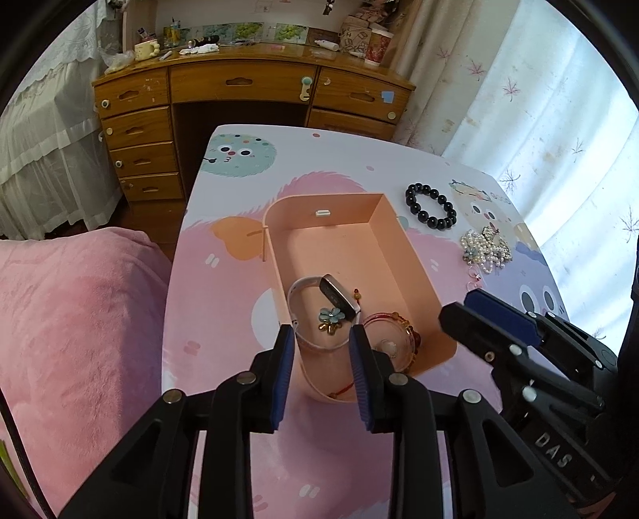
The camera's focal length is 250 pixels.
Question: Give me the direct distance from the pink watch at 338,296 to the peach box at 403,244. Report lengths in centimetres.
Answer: 8.5

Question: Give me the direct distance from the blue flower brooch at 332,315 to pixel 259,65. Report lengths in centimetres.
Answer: 78.7

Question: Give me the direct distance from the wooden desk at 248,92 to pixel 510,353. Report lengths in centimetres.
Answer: 89.0

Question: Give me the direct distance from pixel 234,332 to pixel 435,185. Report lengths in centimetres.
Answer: 39.2

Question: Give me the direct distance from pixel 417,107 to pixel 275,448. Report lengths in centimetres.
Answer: 96.0

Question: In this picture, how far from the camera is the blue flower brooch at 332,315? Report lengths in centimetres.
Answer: 20.7

